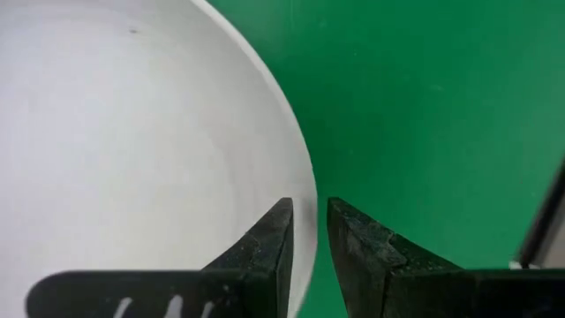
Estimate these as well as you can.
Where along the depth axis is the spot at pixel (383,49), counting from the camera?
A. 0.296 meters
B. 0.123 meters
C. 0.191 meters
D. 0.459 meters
B
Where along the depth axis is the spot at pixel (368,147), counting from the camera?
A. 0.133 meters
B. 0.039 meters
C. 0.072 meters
A
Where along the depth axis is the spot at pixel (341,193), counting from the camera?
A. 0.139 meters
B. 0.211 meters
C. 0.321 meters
A
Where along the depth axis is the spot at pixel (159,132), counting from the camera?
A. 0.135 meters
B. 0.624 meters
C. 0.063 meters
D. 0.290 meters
A
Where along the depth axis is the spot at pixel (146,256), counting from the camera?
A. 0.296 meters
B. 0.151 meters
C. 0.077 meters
B
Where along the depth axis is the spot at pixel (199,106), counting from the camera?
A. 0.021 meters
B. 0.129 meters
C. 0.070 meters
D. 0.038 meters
B
